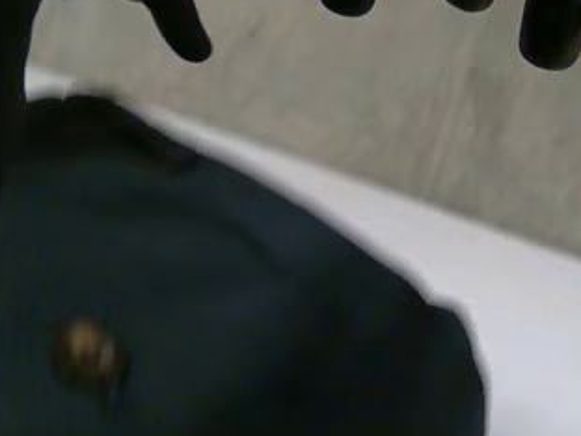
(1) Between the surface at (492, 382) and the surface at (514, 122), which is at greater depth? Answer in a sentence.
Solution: Seen from the camera, of the surface at (492, 382) and the surface at (514, 122) the further one is the surface at (514, 122).
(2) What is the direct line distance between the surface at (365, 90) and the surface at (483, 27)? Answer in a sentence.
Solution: The surface at (483, 27) lies at a distance from the surface at (365, 90) of about 11.6 centimeters.
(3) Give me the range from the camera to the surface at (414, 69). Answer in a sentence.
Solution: The surface at (414, 69) lies at roughly 63.5 centimeters from the camera.
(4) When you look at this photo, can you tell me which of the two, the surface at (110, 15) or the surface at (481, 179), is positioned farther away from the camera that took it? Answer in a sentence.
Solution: Comparing the surface at (481, 179) and the surface at (110, 15), the more distant object is the surface at (110, 15).
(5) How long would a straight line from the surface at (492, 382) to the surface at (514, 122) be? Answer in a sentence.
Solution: Measured point to point, the surface at (492, 382) and the surface at (514, 122) are 29.8 centimeters apart.
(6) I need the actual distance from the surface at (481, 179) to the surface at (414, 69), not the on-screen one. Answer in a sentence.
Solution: The distance from the surface at (481, 179) to the surface at (414, 69) is 11.0 centimeters.
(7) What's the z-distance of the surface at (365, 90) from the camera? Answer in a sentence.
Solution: Looking through the camera, the surface at (365, 90) is about 66.2 centimeters away.
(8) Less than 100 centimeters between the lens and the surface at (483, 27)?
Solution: Yes
